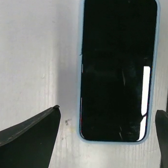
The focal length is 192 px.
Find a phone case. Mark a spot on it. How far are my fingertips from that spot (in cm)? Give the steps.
Where the fingertips would meet: pixel (106, 113), depth ~ 14.9 cm
Phone case: pixel (114, 142), depth ~ 20.9 cm
Forward = object depth - fingertip depth = 20.9 - 14.9 = 6.0 cm
Right of the fingertips ~ 0.6 cm
Down from the fingertips ~ 3.8 cm
Distance = sqrt(forward**2 + right**2 + down**2) = sqrt(6.0**2 + 0.6**2 + 3.8**2) = 7.1 cm
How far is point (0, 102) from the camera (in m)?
0.20
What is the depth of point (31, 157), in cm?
10.1
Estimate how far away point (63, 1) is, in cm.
18.5
